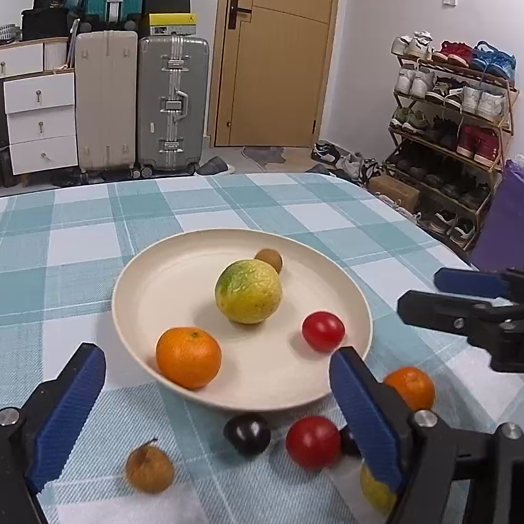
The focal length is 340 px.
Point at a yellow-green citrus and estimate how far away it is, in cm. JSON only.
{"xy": [248, 292], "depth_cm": 27.9}
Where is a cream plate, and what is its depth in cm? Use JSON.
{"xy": [166, 270], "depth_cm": 36.6}
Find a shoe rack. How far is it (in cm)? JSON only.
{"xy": [449, 134], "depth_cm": 156.8}
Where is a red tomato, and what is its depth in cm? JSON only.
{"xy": [322, 331], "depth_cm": 28.3}
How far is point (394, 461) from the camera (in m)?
0.063
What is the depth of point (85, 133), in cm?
165.7
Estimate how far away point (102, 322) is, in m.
0.306
